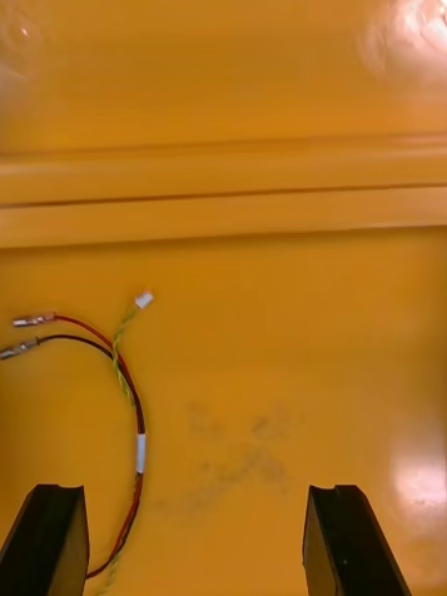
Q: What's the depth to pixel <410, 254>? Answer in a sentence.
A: Pixel <410, 254> sits about 256 mm away.
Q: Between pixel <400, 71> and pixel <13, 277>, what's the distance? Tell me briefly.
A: roughly 215 mm
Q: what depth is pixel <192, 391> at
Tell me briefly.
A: 269 mm, roughly.
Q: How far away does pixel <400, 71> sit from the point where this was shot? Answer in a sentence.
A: It's roughly 231 mm from the lens.
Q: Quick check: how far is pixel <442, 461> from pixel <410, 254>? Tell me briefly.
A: Roughly 122 mm in a straight line.
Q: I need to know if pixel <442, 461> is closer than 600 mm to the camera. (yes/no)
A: yes
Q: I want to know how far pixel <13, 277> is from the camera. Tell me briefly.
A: About 246 mm from the camera.
